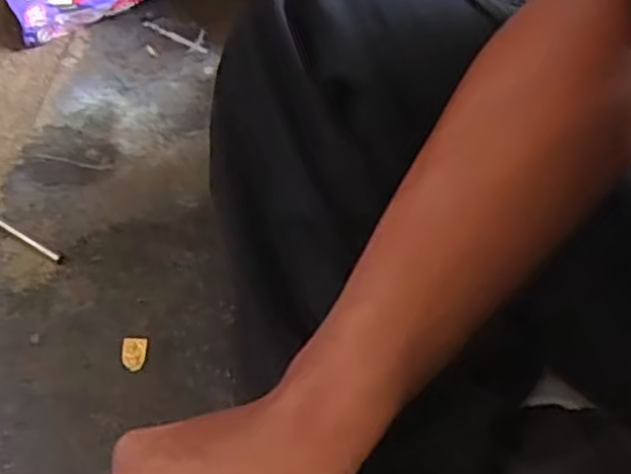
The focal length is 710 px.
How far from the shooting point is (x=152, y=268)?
0.529 meters

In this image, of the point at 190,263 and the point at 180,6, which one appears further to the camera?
the point at 180,6

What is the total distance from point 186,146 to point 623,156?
0.367 m

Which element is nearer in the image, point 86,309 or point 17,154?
point 86,309

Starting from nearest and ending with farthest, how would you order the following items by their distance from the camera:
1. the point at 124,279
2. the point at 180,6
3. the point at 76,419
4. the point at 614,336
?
the point at 614,336, the point at 76,419, the point at 124,279, the point at 180,6

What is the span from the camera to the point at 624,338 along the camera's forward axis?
396 mm

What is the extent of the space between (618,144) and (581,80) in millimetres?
37

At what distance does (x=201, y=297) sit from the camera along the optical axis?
51.9cm

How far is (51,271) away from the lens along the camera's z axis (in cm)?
51.9

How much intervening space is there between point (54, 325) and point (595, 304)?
350 millimetres

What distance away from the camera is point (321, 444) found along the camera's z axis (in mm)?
284

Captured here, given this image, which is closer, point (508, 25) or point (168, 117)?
point (508, 25)

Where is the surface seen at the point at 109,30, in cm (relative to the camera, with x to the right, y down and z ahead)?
(-20.0, -20.0, 67.2)

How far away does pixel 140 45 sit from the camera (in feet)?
2.193

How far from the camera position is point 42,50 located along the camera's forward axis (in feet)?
2.137

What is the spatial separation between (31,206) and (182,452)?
0.333m

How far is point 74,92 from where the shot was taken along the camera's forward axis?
24.42 inches

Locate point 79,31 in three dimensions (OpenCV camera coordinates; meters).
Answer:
(-0.227, -0.197, 0.662)

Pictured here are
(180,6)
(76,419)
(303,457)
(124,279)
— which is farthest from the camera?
(180,6)

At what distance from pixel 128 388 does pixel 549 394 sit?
26.6cm

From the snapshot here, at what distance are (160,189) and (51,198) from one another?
88 millimetres

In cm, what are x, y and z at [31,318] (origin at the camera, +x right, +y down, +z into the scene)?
(-20.3, 5.8, 49.8)

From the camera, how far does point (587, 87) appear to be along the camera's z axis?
309mm
